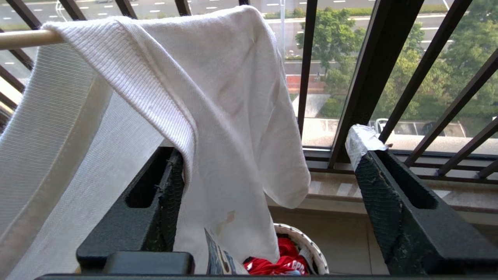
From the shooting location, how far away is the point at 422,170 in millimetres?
919

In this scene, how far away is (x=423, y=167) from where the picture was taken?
92.6 cm
